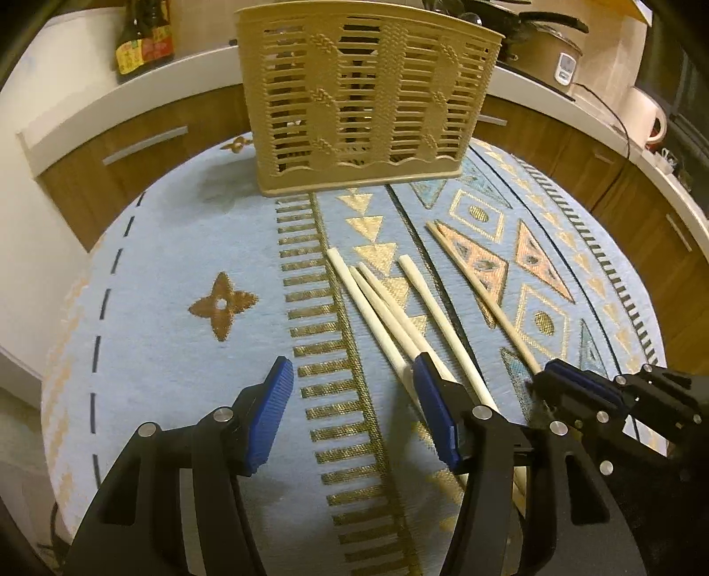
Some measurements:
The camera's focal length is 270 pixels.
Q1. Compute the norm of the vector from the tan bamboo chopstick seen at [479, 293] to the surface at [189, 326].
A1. 17.4 centimeters

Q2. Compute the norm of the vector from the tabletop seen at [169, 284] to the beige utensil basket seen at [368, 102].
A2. 17.6 centimeters

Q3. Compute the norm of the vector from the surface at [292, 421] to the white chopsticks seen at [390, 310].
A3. 7.6 centimeters

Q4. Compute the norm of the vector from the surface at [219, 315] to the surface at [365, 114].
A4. 15.7 centimeters

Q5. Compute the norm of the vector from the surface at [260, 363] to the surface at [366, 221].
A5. 11.5 centimeters

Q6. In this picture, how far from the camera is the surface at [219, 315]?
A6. 14.0 centimeters

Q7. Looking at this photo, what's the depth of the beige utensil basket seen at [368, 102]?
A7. 14.6 centimeters

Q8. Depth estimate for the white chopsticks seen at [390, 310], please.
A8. 14.7 centimeters

